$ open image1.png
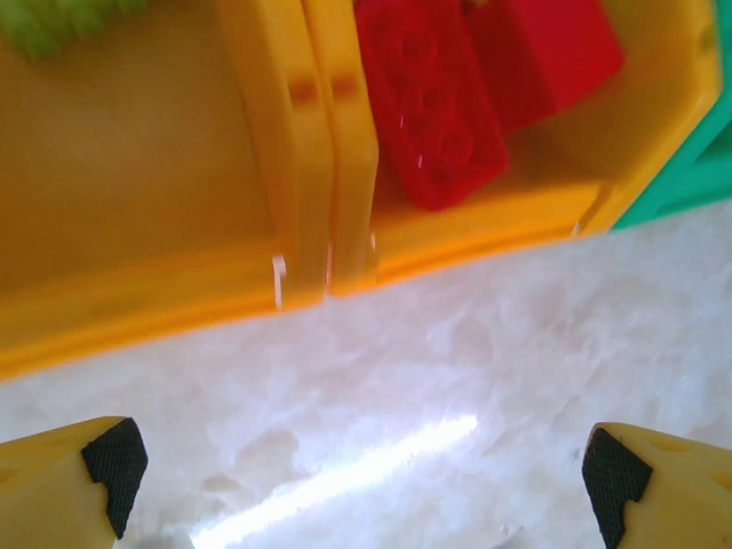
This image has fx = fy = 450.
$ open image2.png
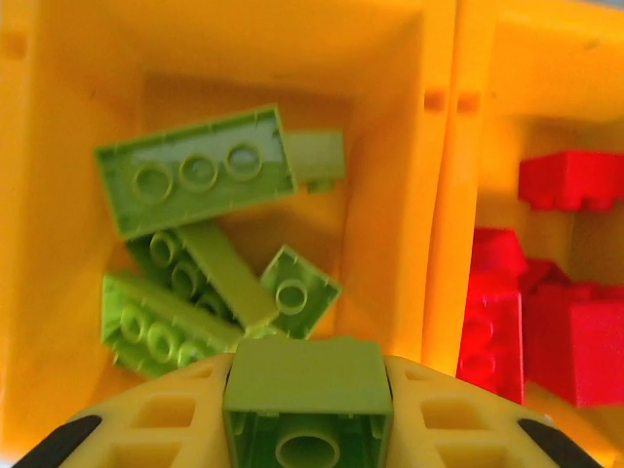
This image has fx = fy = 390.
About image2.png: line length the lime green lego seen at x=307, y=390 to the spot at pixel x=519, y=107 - 17.3 cm
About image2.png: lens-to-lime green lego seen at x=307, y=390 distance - 7.1 cm
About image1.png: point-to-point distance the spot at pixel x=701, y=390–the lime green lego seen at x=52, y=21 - 34.0 cm
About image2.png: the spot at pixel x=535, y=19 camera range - 11.0 cm
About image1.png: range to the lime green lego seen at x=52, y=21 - 14.1 cm
